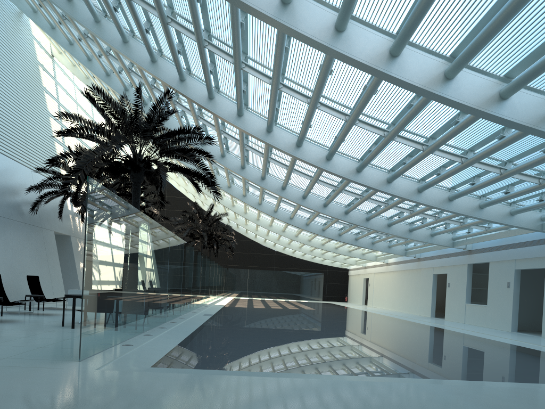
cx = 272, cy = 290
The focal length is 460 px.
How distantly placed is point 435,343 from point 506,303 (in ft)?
22.3

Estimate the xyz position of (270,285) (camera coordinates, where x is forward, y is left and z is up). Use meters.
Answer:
(43.18, 0.17, 0.48)

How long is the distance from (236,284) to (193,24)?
111 feet

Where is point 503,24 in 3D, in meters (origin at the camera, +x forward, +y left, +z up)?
(5.89, -2.93, 3.38)

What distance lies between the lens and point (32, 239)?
741 inches

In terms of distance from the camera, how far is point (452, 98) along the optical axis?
24.5ft

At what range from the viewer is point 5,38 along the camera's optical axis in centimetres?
1953

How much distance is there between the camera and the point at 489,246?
18.5 meters

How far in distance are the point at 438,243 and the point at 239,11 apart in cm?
1427

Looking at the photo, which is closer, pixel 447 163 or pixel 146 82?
pixel 447 163

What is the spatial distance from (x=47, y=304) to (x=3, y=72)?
9.58 meters

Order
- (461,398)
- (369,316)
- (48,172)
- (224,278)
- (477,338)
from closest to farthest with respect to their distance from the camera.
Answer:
(461,398)
(477,338)
(48,172)
(369,316)
(224,278)

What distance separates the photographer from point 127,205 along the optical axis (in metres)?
8.72

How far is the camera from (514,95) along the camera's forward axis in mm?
7517

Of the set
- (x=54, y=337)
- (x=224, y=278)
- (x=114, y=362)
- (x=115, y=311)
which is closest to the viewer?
(x=114, y=362)

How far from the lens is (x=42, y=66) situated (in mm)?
23289

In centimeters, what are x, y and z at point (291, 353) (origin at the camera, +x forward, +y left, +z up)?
(879, -36, -119)

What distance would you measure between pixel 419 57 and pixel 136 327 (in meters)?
7.36

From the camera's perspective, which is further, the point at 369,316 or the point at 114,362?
the point at 369,316

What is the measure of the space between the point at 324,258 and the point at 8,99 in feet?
81.7

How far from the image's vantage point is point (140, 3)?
1037 centimetres

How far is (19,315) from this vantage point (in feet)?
43.8

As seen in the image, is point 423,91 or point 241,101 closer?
point 423,91
